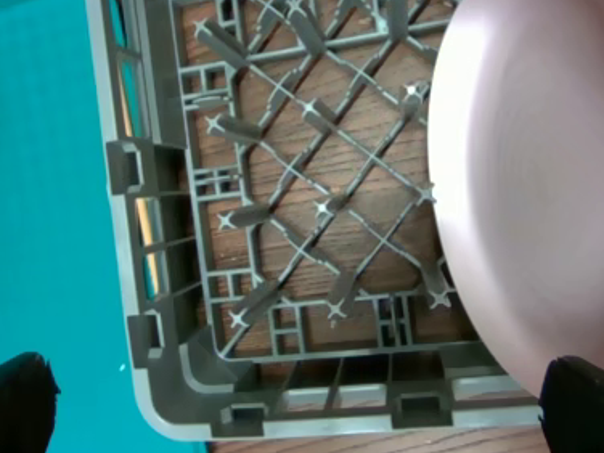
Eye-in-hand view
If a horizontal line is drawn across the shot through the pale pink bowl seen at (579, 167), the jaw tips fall below it.
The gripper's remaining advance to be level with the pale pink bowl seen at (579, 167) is 5.1 in.
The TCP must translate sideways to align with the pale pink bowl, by 4.6 in right.
